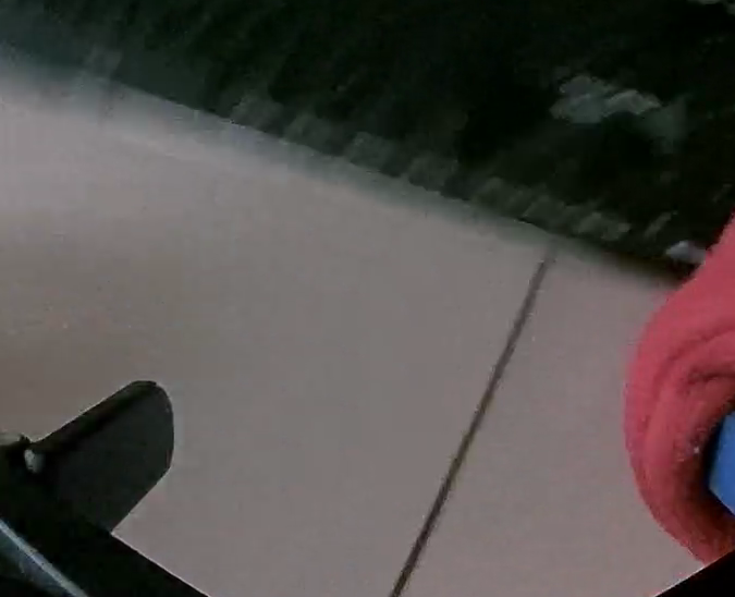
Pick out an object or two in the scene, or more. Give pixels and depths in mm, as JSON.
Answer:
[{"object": "pale tiled floor", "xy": [208, 259], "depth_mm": 270}]

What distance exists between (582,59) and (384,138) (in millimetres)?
82

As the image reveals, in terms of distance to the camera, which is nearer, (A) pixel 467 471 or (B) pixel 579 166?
(A) pixel 467 471

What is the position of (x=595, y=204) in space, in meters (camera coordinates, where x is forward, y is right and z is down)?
(0.264, 0.076, -0.031)

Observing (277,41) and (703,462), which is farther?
(277,41)

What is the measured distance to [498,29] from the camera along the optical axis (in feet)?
0.953

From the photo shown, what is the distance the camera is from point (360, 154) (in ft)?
0.899

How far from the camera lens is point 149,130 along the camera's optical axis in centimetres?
30.6

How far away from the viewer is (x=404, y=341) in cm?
25.6

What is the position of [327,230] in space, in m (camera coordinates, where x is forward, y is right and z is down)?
(0.281, -0.014, -0.023)

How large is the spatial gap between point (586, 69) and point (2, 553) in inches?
10.30

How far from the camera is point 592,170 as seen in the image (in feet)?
0.882

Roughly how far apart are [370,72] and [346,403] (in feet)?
0.394

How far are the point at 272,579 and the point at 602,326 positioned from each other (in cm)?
13.5

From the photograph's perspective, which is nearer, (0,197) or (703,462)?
(703,462)

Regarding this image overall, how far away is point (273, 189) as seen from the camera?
0.291 metres

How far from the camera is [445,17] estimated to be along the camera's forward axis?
0.962 feet

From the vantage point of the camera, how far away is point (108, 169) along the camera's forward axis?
0.294 m
